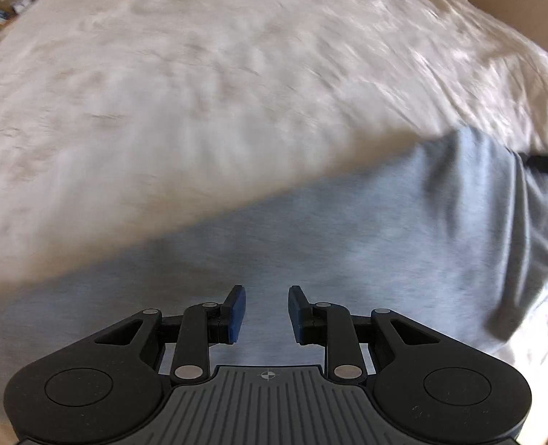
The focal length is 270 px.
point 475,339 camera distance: 17.4cm
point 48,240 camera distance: 18.1cm
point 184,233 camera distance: 19.3cm
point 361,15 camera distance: 33.8cm
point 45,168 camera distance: 20.6cm
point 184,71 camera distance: 25.7cm
